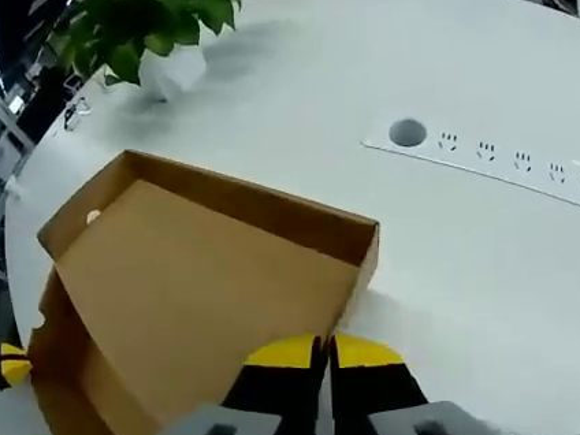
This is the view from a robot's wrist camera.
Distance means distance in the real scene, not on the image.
Operator: If I drew a straight line from the spot at (413, 349) to the spot at (211, 33), how long would it be?
Robot: It's about 85 centimetres.
Operator: Distance of the spot at (505, 66) from the lens?
Robot: I'd say 28 centimetres.
Operator: Need to know the nearer one: the spot at (272, 430) or the spot at (413, 349).
Robot: It's the spot at (272, 430).
Operator: Is distance camera to the spot at (101, 182) smaller than 40 centimetres?
Robot: Yep
